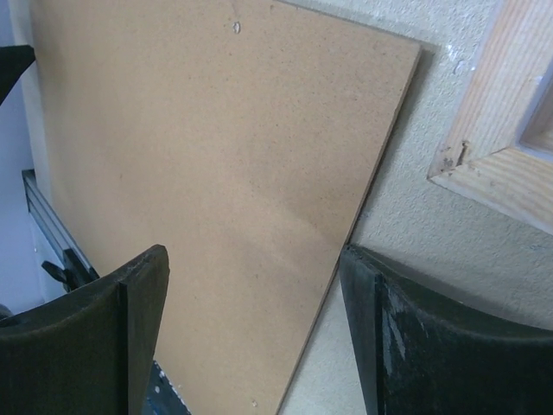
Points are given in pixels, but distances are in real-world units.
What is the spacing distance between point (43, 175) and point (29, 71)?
14.2 cm

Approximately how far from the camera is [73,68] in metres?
0.320

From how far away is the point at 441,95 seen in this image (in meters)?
0.112

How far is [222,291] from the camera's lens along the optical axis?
0.225 m

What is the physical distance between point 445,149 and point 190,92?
14.3cm

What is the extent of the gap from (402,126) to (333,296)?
0.076 metres

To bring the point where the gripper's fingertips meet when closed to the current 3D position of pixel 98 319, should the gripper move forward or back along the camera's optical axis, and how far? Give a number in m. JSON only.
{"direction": "back", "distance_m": 0.068}

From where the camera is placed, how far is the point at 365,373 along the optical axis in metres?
0.116

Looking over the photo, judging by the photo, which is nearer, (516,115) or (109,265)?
(516,115)

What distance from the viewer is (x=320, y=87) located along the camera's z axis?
14.1 centimetres

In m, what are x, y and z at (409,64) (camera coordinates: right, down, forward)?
(0.040, -0.043, 0.116)

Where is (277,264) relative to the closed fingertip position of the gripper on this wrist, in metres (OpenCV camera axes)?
(0.010, 0.010, 0.033)

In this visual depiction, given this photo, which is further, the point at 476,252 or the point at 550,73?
the point at 476,252

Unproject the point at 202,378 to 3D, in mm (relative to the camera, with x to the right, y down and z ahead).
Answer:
(-56, 128, 275)

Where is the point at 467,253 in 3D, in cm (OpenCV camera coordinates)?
(5.8, 1.4, 11.6)

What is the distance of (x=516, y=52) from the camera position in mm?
86

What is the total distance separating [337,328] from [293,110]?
9.4cm

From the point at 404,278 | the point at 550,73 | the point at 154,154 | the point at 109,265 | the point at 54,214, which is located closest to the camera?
the point at 550,73

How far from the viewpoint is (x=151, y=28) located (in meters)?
0.216

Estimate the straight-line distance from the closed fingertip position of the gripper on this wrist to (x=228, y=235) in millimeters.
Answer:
60

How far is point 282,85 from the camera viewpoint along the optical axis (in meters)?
0.154

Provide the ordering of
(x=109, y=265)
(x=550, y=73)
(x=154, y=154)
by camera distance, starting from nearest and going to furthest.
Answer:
(x=550, y=73)
(x=154, y=154)
(x=109, y=265)

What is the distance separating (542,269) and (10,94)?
0.631m

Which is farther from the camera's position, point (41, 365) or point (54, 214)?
point (54, 214)

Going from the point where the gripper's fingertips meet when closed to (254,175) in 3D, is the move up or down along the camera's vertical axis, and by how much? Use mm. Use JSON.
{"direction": "up", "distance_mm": 33}

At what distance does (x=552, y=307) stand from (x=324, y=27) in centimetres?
11.2

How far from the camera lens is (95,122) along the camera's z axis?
12.24 inches
